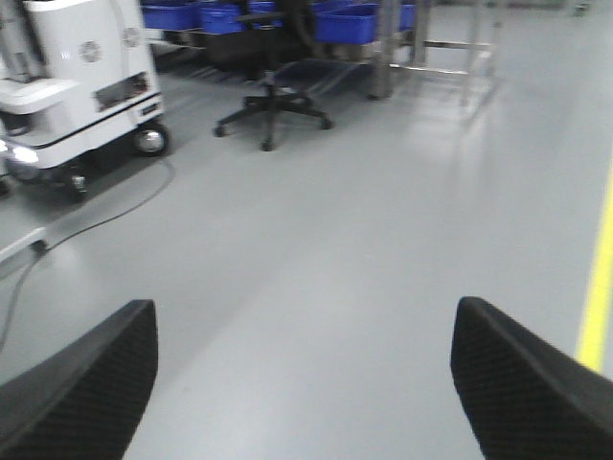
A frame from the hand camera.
4.5 m: is the surface at (323, 151) farther than that from the camera?
a: No b: Yes
a
The surface at (61, 75) — depth?
a: 2.07 m b: 3.61 m
a
How far back from the lens is the surface at (587, 96)?
a: 0.90 m b: 1.59 m c: 4.96 m d: 2.81 m
d
which one closer to camera, the surface at (37, 358) or the surface at (184, 230)?
a: the surface at (184, 230) b: the surface at (37, 358)
b
Estimate the real-world distance between the surface at (587, 96) and the surface at (184, 230).
a: 2.44 m b: 1.63 m
a
How far back from the lens is the surface at (102, 428)?
a: 0.05 m b: 0.09 m
b
dist the surface at (37, 358) to the surface at (61, 75)?
a: 1.24 m b: 0.82 m
a
